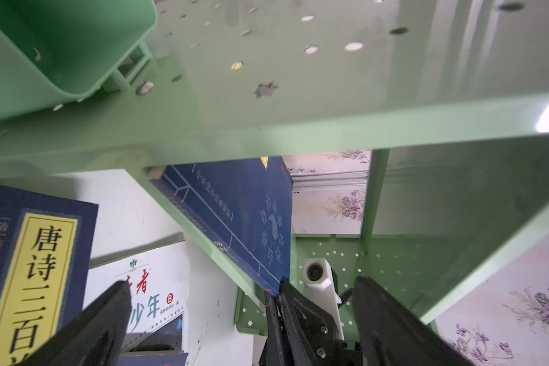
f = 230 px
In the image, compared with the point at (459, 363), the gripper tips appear higher.
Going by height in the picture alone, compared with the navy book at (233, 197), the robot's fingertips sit lower.
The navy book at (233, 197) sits 7.1 cm from the gripper's fingertips.
